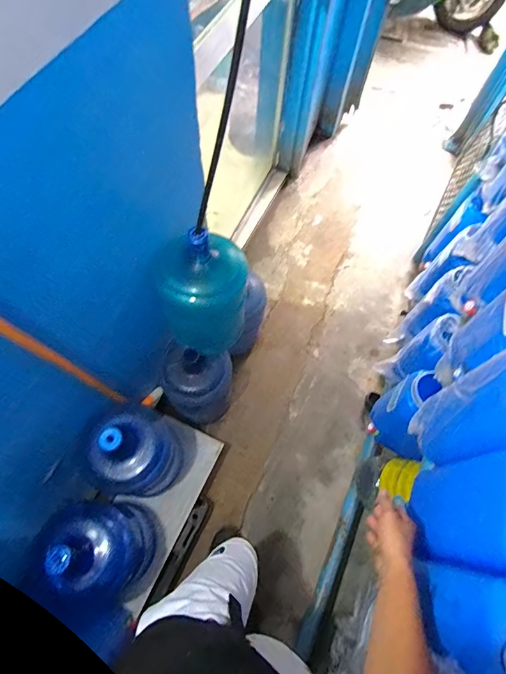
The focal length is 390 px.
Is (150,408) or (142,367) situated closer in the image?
(142,367)

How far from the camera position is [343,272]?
191.0 centimetres

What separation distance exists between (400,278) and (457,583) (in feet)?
5.09

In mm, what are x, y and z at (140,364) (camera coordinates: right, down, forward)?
(-347, 84, 1203)

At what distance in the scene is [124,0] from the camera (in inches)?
24.39

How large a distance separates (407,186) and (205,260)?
5.478 feet

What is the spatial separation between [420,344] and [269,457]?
71.3cm

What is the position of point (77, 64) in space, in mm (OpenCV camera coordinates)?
(-272, -423, 603)

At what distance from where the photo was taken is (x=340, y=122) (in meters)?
2.20

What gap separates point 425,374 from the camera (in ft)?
3.56

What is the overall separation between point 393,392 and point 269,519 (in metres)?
0.65

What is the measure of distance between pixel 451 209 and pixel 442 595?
1.45m

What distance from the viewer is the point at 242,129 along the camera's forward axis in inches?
88.26

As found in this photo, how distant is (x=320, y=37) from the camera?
153.4 centimetres

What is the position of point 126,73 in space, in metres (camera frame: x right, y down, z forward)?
(-0.228, -0.475, 0.699)

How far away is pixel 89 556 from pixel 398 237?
74.16 inches

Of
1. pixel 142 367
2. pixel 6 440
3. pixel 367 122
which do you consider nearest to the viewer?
pixel 6 440

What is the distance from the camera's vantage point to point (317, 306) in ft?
6.00

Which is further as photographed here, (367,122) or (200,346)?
(367,122)

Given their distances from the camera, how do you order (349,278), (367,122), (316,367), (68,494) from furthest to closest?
(367,122)
(349,278)
(316,367)
(68,494)

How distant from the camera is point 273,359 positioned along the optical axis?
1.72m

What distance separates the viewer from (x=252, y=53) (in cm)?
177.6

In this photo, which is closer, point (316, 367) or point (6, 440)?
point (6, 440)
